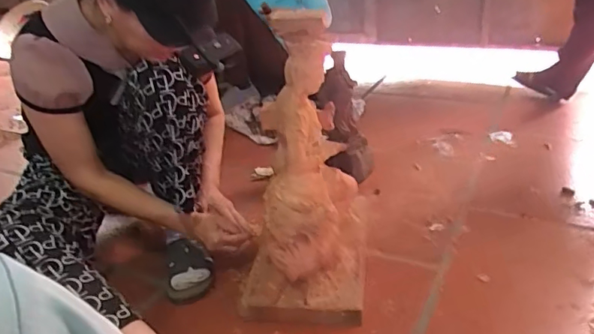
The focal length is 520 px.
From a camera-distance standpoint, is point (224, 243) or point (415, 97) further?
point (415, 97)

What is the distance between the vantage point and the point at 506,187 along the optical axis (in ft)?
4.401

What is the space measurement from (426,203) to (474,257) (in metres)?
0.222

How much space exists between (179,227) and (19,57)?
0.409 metres

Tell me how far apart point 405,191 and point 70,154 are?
80.6cm

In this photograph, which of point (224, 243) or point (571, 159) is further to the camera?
point (571, 159)

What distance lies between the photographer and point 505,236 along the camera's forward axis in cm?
116.0

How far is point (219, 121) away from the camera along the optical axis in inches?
47.63

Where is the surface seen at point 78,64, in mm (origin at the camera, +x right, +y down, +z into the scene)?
(-352, -165, 838)

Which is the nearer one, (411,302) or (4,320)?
(4,320)

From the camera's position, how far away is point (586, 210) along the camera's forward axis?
4.046ft

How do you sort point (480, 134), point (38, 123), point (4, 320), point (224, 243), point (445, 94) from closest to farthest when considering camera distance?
point (4, 320) < point (38, 123) < point (224, 243) < point (480, 134) < point (445, 94)

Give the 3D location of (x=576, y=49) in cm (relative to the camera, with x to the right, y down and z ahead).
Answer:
(97.2, -40.7, 178.5)

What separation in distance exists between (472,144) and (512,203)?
13.88 inches

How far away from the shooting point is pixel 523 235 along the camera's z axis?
1.164m

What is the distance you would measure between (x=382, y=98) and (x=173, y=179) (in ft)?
4.112

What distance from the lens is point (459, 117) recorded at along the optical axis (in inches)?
70.14

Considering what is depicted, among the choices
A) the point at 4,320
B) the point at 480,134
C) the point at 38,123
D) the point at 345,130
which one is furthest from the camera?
the point at 480,134

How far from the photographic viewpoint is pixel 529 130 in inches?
65.62

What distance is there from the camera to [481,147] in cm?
156.1

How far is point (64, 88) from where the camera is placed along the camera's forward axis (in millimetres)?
829

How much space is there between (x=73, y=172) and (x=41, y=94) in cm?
17.1

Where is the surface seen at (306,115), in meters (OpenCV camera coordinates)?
(0.017, -0.090, 0.906)
